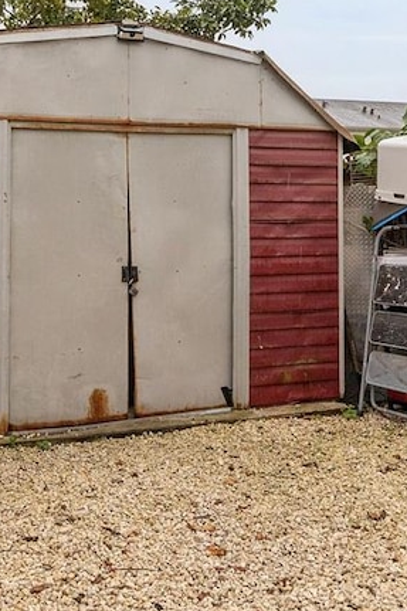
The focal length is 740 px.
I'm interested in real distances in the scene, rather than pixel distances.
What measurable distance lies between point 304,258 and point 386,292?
0.65 meters

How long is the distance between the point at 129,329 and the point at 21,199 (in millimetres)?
1181

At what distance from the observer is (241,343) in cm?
559

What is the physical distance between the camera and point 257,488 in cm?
427

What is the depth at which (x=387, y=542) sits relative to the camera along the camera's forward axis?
3.59m

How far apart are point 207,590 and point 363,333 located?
3563 mm

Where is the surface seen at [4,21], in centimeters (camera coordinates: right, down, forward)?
(-226, -320, 784)

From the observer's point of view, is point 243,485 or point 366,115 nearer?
point 243,485

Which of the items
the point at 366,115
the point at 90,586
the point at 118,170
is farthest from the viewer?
the point at 366,115

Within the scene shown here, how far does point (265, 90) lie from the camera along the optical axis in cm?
541

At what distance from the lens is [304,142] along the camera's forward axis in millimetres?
5615

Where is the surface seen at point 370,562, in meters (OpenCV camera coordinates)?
(0.69, 1.04, 3.39)

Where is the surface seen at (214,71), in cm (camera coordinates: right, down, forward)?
(9, -171, 520)

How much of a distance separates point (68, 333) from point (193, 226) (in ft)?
3.83

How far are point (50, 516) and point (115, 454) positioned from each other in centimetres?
101

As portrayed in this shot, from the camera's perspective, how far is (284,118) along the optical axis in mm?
5516

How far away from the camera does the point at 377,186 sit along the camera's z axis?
18.7ft

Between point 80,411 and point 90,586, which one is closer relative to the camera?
point 90,586

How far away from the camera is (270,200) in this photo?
5.55 metres

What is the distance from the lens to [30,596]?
9.92 feet

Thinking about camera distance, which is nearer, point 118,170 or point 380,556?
point 380,556

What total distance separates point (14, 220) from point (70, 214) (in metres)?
0.38

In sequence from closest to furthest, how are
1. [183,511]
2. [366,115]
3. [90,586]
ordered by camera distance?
[90,586]
[183,511]
[366,115]
